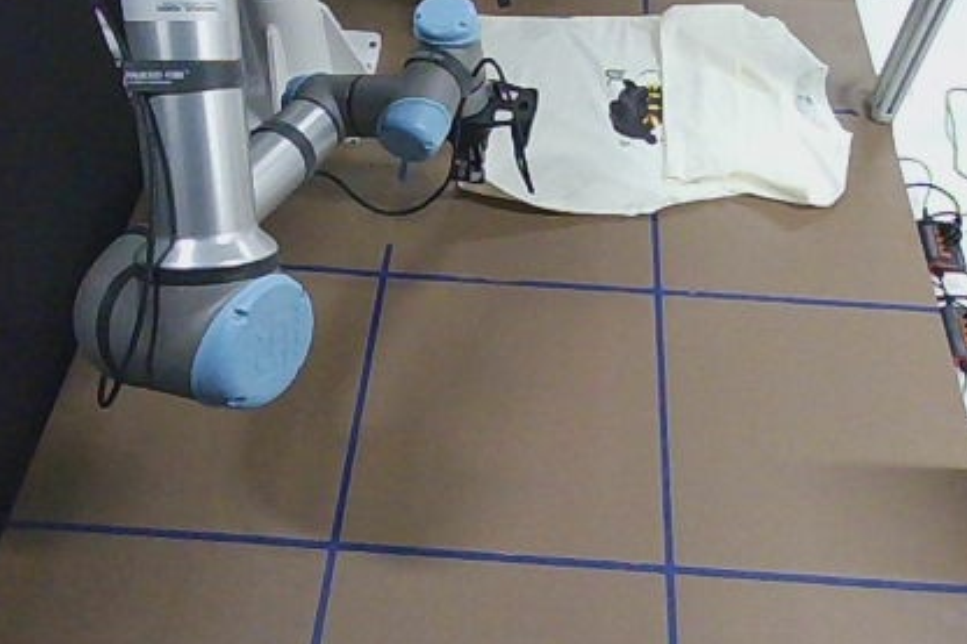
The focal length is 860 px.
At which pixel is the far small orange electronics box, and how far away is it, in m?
(940, 238), 1.381 m
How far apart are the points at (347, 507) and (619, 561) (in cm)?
33.4
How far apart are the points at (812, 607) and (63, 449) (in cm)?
93.3
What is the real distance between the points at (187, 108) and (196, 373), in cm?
20.7
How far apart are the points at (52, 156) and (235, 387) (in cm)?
67.3
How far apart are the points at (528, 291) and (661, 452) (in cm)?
29.8
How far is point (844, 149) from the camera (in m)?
1.393
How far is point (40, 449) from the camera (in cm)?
109.3
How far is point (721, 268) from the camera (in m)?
1.263
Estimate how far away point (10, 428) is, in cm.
112.1
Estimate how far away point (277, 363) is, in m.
0.727
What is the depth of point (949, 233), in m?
1.369
